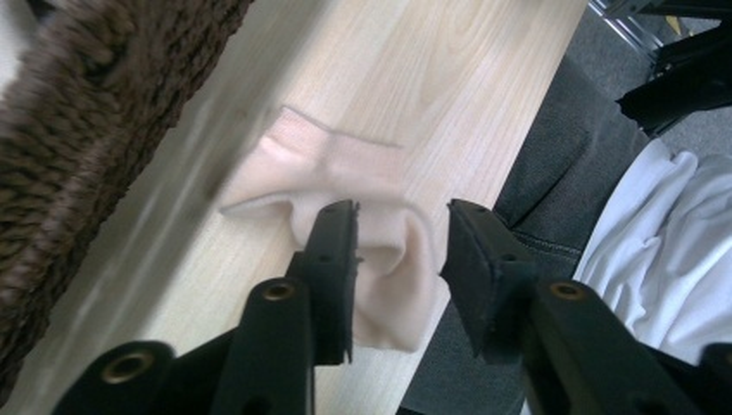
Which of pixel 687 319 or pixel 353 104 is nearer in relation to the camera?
pixel 353 104

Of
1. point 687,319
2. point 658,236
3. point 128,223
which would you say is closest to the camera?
point 128,223

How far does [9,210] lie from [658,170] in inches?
17.31

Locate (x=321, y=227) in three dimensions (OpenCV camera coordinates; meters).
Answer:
(-0.011, 0.005, 0.094)

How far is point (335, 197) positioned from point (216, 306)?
78 millimetres

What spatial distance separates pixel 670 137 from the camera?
1.231m

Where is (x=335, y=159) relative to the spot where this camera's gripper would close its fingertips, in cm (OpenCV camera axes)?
(-2.5, -3.2, 8.1)

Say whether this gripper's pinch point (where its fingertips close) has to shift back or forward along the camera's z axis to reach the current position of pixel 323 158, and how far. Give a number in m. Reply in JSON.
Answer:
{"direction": "forward", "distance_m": 0.079}

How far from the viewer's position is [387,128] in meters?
0.205

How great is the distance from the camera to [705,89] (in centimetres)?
40.0

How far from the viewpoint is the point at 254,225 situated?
0.596ft

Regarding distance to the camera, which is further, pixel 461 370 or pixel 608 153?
pixel 608 153

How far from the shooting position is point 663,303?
0.889 ft

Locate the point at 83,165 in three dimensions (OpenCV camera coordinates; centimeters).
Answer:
(-6.7, -1.0, 8.8)

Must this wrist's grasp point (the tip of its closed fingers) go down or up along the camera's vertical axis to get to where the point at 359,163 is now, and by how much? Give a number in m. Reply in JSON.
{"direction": "up", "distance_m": 0.031}

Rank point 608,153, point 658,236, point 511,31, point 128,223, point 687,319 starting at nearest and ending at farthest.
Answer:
point 128,223 < point 511,31 < point 687,319 < point 658,236 < point 608,153

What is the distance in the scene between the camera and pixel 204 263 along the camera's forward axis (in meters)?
0.174

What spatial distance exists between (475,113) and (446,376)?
0.213 m

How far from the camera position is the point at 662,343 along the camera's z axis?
0.273 metres

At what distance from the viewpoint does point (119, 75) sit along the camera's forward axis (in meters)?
0.081

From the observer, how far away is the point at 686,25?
1.239m

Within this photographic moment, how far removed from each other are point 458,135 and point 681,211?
0.242 m

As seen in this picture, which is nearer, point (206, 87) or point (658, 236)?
point (206, 87)

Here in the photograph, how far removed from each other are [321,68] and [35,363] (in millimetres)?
181

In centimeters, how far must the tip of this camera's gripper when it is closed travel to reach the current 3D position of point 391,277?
6.8

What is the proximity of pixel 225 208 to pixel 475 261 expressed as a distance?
130 mm

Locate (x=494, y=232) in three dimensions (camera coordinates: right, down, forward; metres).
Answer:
(0.030, 0.006, 0.088)
